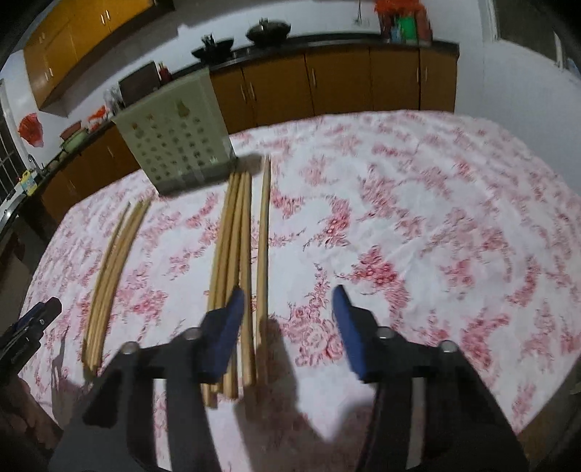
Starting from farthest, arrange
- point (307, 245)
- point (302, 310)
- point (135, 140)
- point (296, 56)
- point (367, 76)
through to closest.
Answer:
point (367, 76) > point (296, 56) > point (135, 140) > point (307, 245) > point (302, 310)

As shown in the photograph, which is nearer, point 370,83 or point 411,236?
point 411,236

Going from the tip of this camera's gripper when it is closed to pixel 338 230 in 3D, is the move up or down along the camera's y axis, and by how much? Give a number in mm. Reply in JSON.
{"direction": "up", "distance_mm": 42}

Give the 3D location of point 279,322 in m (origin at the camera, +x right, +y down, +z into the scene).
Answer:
(-0.007, 0.059, 0.146)

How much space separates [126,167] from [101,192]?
4.446 ft

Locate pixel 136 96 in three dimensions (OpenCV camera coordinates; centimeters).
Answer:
(-136.5, -126.1, 134.4)

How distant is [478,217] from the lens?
6.45 inches

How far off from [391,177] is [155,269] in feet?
0.90

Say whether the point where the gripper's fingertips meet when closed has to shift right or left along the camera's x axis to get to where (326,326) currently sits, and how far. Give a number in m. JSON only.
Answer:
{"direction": "right", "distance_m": 0.023}

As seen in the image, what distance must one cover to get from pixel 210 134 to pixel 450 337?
30.8 cm

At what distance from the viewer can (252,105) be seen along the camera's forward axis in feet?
4.00

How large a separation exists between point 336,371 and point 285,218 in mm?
141

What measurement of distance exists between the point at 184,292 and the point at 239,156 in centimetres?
22.5

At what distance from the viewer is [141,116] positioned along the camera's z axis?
0.20 metres

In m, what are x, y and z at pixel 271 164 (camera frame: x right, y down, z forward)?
(-0.023, -0.096, 0.286)

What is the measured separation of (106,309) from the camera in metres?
0.17

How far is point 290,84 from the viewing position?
1.14 meters

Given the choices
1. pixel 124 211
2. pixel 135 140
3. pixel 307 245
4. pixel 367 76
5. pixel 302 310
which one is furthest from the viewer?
pixel 367 76

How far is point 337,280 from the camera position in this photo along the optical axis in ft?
0.52

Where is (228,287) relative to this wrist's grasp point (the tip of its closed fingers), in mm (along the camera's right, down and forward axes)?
(-48, 3, 38)

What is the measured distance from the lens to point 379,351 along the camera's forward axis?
6.9 centimetres

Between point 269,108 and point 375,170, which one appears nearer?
point 375,170

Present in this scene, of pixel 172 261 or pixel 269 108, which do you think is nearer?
pixel 172 261

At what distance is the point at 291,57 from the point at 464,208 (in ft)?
4.36

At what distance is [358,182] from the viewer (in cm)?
23.0

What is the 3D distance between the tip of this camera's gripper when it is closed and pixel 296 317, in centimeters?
2.6

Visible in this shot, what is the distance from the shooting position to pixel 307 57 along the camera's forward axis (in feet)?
3.30
